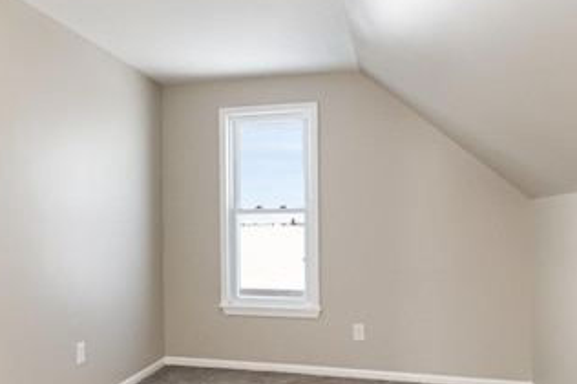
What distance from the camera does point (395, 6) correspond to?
7.22 ft

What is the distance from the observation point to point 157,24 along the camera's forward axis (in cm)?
303

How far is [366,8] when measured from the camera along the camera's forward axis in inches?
98.9

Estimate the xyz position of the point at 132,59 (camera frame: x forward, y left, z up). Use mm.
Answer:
(3648, 1064, 890)

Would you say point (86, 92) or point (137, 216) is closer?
point (86, 92)

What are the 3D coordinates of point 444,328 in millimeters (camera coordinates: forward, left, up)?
(3873, -1076, -957)

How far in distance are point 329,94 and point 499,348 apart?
7.01ft

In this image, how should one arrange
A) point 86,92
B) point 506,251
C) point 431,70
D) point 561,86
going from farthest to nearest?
point 506,251, point 86,92, point 431,70, point 561,86

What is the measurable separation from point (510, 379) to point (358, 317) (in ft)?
3.52

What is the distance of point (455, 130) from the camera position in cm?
349

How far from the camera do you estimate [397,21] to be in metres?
2.35

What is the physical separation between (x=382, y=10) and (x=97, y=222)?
208 cm

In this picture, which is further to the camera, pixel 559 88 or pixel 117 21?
pixel 117 21

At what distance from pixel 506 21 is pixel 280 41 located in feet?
6.05

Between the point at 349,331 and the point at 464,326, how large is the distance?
2.59ft

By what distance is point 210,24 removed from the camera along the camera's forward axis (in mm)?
3051

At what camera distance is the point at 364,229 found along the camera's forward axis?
402 centimetres

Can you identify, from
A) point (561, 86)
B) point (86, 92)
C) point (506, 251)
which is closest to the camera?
point (561, 86)

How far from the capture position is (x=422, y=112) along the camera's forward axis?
3754 millimetres

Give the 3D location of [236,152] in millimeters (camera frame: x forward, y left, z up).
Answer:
(4335, 427, 307)

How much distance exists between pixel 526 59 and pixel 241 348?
9.98 ft

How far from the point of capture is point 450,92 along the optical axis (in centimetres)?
278
